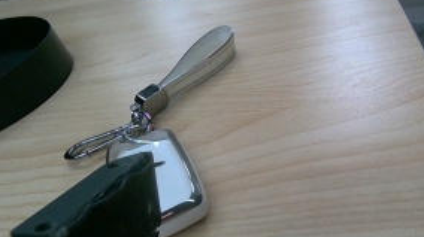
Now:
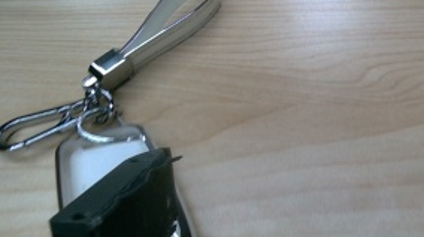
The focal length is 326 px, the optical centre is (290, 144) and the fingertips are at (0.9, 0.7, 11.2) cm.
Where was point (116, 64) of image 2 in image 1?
[154, 93]
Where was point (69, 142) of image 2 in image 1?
[117, 144]
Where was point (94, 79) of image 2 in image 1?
[138, 105]
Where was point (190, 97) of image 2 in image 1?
[209, 113]
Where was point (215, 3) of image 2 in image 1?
[229, 51]
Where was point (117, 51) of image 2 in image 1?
[155, 85]
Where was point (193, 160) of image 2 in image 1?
[208, 153]
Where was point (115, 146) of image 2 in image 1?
[149, 144]
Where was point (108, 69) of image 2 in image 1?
[148, 97]
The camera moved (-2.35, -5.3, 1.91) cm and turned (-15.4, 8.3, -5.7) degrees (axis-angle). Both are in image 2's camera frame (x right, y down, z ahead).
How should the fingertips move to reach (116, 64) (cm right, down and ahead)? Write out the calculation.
Same point in image 1: (154, 93)
Lens distortion: small
With the camera's turn undone = (154, 93) rotated by (15.4, -8.3, 5.7) degrees = (90, -30)
Parallax in y = -30 − 64 = -94 px
Pixels from centre = -30 − 144 = -174 px
Depth = (focal length × move down − pixels from centre × move ahead) / parallax = (326 × (-5.3) − (-174) × 1.91) / (-94) = (-1727.8 − (-332.34)) / (-94) = -1395.46 / (-94) = 14.8 cm
Right of the camera = (x − centre x) × depth / focal length = (116 − 290) × 14.8 / 326 = -7.9 cm
Down from the camera = (y − centre y) × depth / focal length = (64 − 144) × 14.8 / 326 = -3.6 cm
Offset = (right, down, depth) − fingertips = (-7.9, -3.6, 14.8) − (0.9, 0.7, 11.2) = (-8.8, -4.3, 3.6) cm
Would the fingertips close on that exact spot? no
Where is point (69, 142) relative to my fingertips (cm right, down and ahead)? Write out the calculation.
Same point in image 1: (117, 144)
Lens distortion: small
With the camera's turn undone = (117, 144) rotated by (15.4, -8.3, 5.7) degrees = (46, 27)
Parallax in y = 27 − 142 = -115 px
Pixels from centre = 27 − 144 = -117 px
Depth = (focal length × move down − pixels from centre × move ahead) / parallax = (326 × (-5.3) − (-117) × 1.91) / (-115) = (-1727.8 − (-223.47)) / (-115) = -1504.33 / (-115) = 13.1 cm
Right of the camera = (x − centre x) × depth / focal length = (69 − 290) × 13.1 / 326 = -8.9 cm
Down from the camera = (y − centre y) × depth / focal length = (142 − 144) × 13.1 / 326 = -0.1 cm
Offset = (right, down, depth) − fingertips = (-8.9, -0.1, 13.1) − (0.9, 0.7, 11.2) = (-9.8, -0.8, 1.9) cm
Would the fingertips close on that exact spot? no
